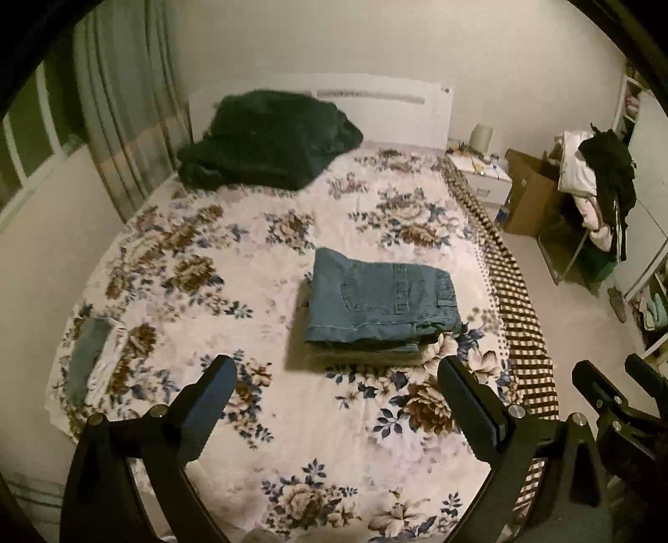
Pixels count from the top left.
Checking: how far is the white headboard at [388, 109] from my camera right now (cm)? The white headboard at [388, 109] sits about 121.2 cm away.
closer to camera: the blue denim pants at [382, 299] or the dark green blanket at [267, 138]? The blue denim pants is in front.
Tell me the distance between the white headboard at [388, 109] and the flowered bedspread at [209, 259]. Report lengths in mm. They're about 1270 mm apart.
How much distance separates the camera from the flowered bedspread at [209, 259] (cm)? I'd estimate 71.1 cm.
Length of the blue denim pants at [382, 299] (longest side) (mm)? 309 mm.
